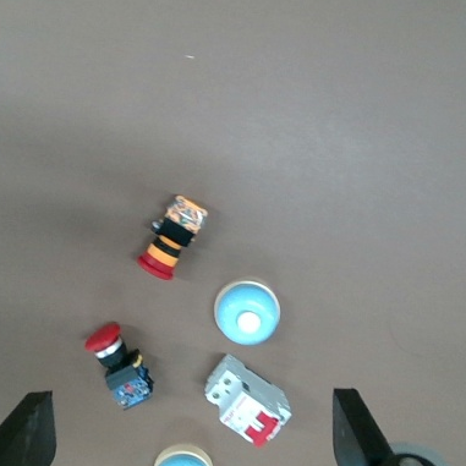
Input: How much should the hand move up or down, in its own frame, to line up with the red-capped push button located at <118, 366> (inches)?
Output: down by 4.4 in
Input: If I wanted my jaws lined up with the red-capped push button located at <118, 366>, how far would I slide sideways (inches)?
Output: left by 3.5 in
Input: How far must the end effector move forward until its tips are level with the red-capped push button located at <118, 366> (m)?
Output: 0.287 m
